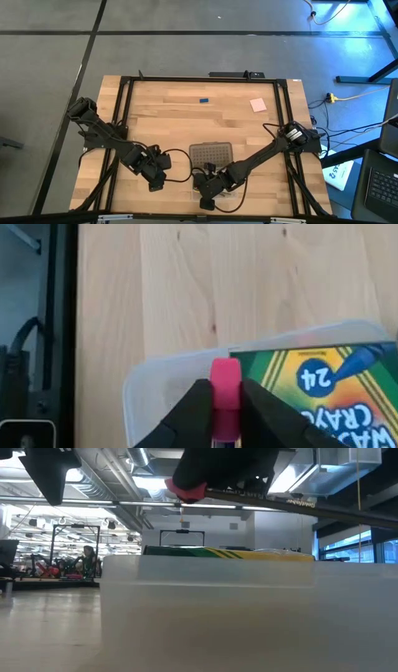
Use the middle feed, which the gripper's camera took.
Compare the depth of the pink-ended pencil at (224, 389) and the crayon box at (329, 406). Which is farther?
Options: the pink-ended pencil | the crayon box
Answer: the crayon box
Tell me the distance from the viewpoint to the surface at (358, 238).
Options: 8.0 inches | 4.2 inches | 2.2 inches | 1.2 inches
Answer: 8.0 inches
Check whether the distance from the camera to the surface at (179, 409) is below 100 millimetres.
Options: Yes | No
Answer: Yes
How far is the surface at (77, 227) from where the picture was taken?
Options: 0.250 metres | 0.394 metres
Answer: 0.250 metres
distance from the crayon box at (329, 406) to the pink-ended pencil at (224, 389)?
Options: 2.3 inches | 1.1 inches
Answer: 2.3 inches
